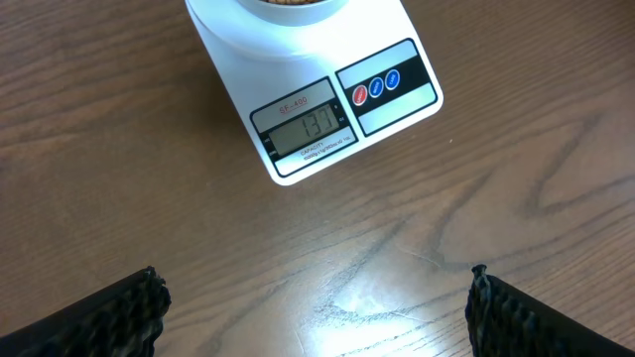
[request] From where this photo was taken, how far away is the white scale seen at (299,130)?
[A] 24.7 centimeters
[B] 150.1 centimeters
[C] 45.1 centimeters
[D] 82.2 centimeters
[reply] [A] 24.7 centimeters
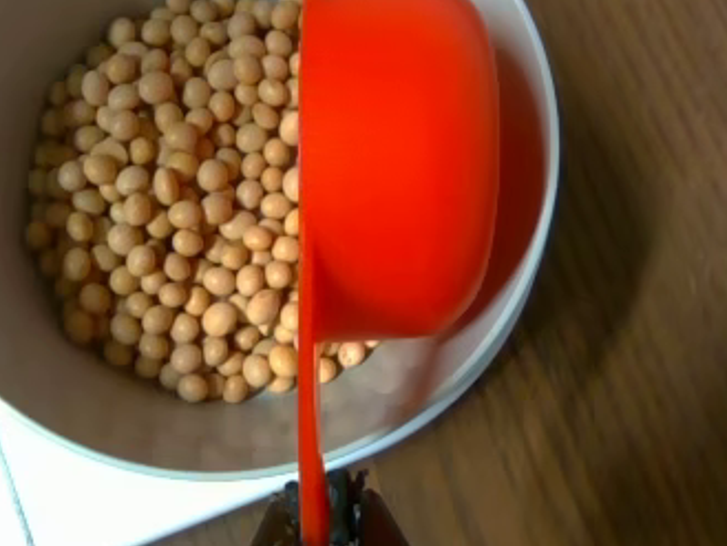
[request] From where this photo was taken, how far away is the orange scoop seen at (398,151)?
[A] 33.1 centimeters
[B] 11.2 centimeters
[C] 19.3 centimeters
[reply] [B] 11.2 centimeters
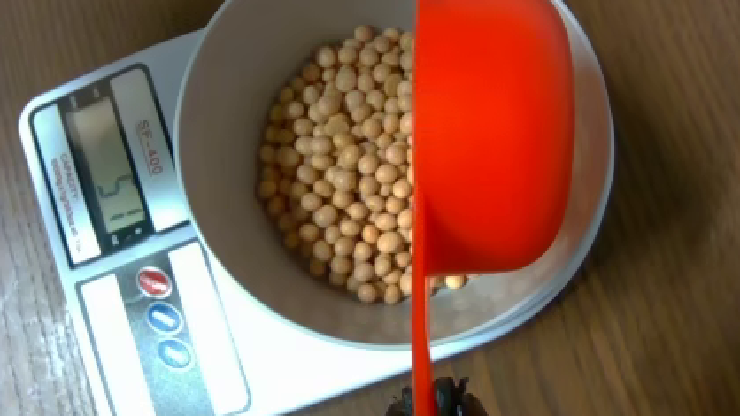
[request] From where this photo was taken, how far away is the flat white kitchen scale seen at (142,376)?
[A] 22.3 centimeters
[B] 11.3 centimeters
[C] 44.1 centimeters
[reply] [A] 22.3 centimeters
